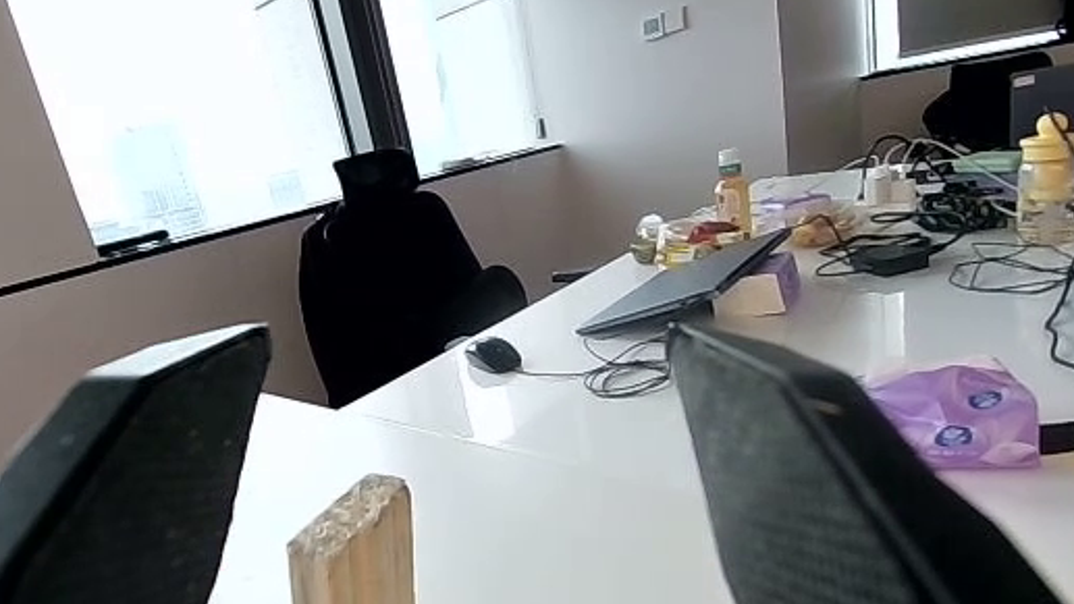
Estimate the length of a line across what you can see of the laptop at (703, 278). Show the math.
True size ≈ 34.3 cm
Opposite edges: (583, 336), (785, 239)
Size in the image = √((785 − 583)² + (336 − 239)²) = 224 px
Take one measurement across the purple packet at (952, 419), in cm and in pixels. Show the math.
True size ≈ 7.8 cm
Opposite edges: (952, 366), (952, 468)
Size in the image = 468 − 366 = 102 px
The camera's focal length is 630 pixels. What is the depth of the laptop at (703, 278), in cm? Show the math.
Depth = focal length × true size ÷ size in the image = 630 × 34.3 ÷ 224 = 96.5 cm
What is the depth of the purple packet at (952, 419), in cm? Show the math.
Depth = focal length × true size ÷ size in the image = 630 × 7.8 ÷ 102 = 48.2 cm
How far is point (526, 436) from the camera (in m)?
0.688
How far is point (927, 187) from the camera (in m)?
1.178
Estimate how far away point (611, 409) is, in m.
0.707
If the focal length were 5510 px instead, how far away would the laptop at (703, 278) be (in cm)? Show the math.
Depth = focal length × true size ÷ size in the image = 5510 × 34.3 ÷ 224 = 843.7 cm
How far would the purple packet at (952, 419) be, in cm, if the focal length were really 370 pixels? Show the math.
Depth = focal length × true size ÷ size in the image = 370 × 7.8 ÷ 102 = 28.3 cm
